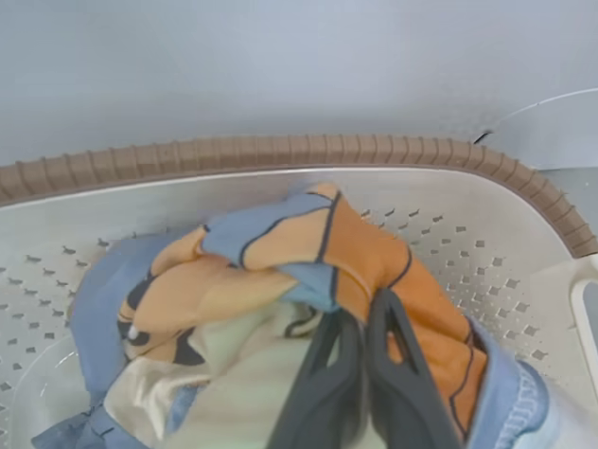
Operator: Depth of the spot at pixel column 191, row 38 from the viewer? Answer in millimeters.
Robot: Somewhere near 147 mm.
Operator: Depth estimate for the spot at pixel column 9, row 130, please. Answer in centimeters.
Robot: Maybe 18.2 cm.
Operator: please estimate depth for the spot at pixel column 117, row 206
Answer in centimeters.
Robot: I'd say 16.7 cm.
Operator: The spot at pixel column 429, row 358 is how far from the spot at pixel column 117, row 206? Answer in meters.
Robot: 0.117 m
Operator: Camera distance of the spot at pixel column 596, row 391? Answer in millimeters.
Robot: Somewhere near 183 mm.
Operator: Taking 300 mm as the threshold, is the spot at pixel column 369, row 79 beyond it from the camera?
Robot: no
